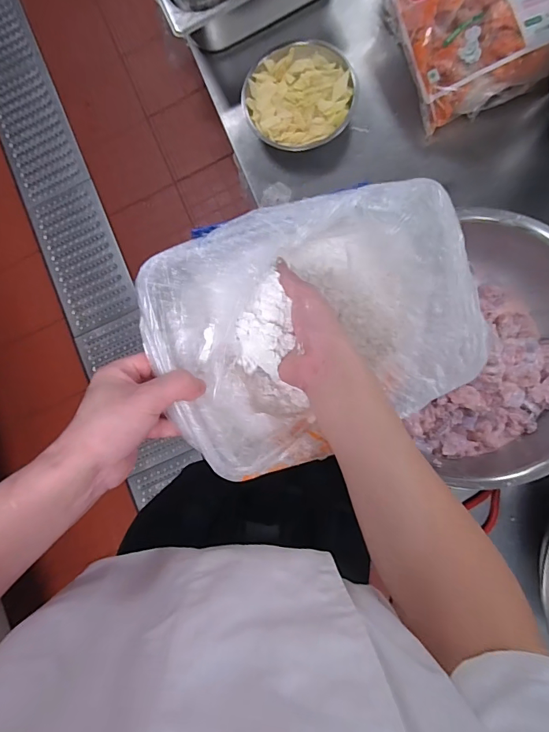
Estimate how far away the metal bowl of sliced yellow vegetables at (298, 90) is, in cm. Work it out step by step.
Opposite edges: (241, 95), (355, 95)
Actual span ≈ 19.0 cm
Span in pixels = 355 − 241 = 114 px
Focal length ≈ 410 px
Depth = focal length × actual span ÷ span in pixels = 410 × 19.0 ÷ 114 = 68.3 cm
